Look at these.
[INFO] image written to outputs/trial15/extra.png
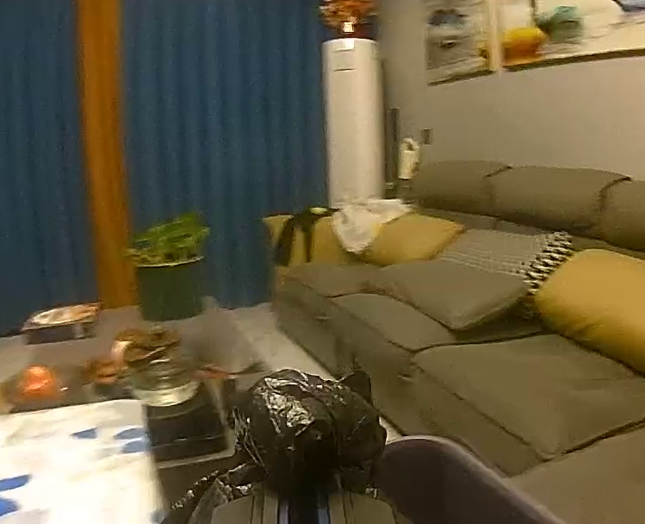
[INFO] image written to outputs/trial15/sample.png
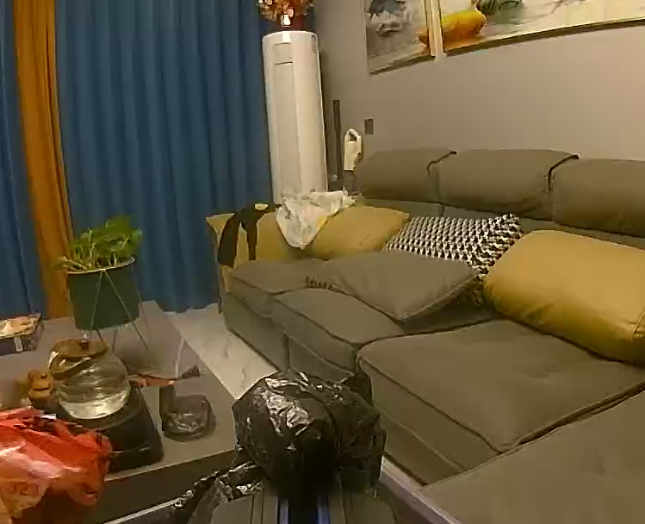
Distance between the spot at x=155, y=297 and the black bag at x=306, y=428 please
3.37 metres
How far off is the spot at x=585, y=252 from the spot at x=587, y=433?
0.68 metres
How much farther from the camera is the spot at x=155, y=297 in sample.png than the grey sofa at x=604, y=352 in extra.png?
1.91 metres
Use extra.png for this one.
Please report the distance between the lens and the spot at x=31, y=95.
2.80 metres
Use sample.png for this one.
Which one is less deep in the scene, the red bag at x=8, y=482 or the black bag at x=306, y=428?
the black bag
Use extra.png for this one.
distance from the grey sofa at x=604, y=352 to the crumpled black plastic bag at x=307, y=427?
1.54 metres
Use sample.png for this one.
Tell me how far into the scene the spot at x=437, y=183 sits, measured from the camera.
2.33 metres
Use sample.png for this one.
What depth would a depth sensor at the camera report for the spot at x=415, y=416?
1.23 metres
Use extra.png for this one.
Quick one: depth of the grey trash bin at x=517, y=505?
0.30 metres
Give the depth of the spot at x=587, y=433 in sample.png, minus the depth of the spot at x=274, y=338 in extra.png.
-1.95 metres
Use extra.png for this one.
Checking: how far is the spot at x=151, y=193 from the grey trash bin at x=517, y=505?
3.19 metres
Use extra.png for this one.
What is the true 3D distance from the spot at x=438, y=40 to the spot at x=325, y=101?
0.93 metres
